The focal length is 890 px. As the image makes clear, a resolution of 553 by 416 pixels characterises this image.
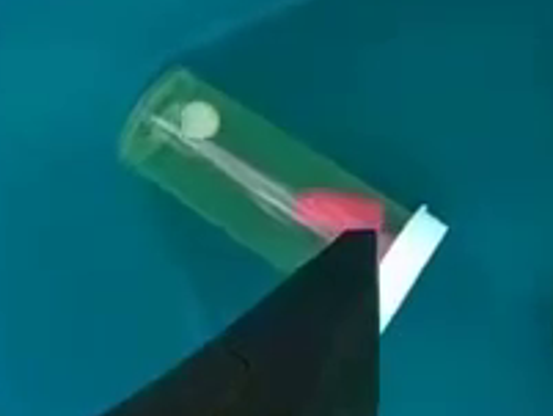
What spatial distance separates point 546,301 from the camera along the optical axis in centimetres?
17.6

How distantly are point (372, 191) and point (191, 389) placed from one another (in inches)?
4.21

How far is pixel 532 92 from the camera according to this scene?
0.172 metres

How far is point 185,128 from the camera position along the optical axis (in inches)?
6.84

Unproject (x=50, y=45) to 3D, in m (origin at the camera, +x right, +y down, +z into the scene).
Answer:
(-0.038, -0.028, 0.156)

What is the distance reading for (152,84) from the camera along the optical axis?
18.6 centimetres

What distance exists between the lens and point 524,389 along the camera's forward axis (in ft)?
0.589

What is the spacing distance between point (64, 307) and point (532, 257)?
0.289ft

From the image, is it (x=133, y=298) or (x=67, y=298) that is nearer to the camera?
(x=67, y=298)

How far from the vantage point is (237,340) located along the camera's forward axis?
78 millimetres

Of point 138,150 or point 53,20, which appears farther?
point 138,150

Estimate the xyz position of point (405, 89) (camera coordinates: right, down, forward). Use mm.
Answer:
(26, -24, 178)

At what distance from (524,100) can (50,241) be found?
0.092 m

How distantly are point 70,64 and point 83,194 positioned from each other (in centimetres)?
2.5

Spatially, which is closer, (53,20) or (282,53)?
(53,20)

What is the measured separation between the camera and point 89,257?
6.73 inches

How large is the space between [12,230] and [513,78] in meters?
0.096

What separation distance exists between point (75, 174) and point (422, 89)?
6.9cm

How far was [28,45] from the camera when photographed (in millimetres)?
152

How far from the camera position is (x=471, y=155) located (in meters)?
0.177

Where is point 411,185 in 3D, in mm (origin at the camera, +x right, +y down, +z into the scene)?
(28, -5, 180)
